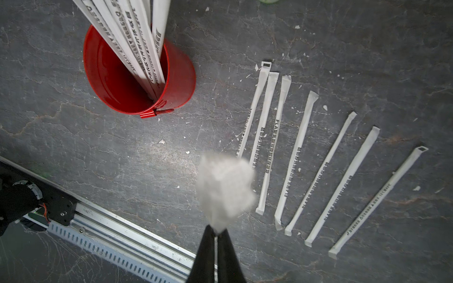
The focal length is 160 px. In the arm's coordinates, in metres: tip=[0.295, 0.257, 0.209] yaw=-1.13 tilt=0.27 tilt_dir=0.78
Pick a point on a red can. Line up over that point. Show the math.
Red can: at (115, 85)
Where the gripper would land: (229, 147)
Error right in the picture ≈ -0.140 m
Error up in the picture ≈ 0.092 m
Picture right, in the arm's axes = (cos(yaw), sin(yaw)) = (cos(-1.13), sin(-1.13)) = (0.427, -0.904)
Picture up, in the arm's axes = (-sin(yaw), cos(yaw)) = (0.904, 0.427)
Move = error right × picture right + error up × picture up = -0.140 × (0.427, -0.904) + 0.092 × (0.904, 0.427) = (0.023, 0.166) m
Target = tip + move = (0.295, 0.257) + (0.023, 0.166) = (0.318, 0.423) m
Distance to move = √(0.023² + 0.166²) = 0.168 m
Lined up to begin with (within 0.02 m)? 0.168 ≥ 0.02, so no
